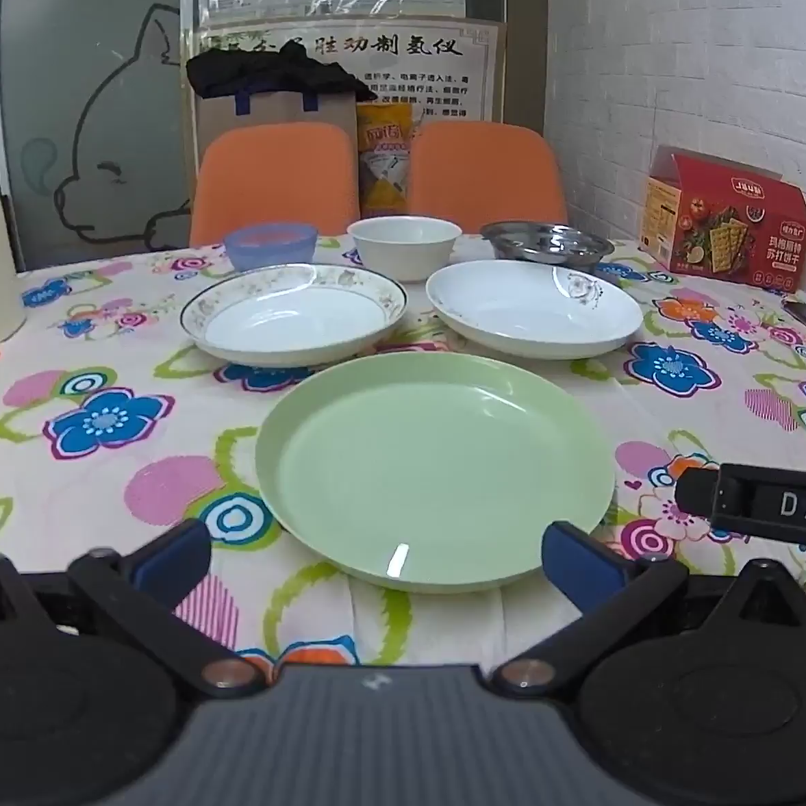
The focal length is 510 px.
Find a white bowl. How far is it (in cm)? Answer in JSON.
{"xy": [405, 245], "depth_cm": 46.0}
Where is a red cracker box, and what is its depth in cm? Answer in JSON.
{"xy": [726, 222], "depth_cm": 52.3}
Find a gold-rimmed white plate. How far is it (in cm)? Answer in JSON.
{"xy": [294, 315], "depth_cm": 42.3}
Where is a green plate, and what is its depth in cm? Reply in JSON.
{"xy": [435, 466], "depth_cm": 26.7}
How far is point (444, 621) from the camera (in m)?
0.186
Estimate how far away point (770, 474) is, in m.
0.108
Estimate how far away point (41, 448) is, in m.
0.273
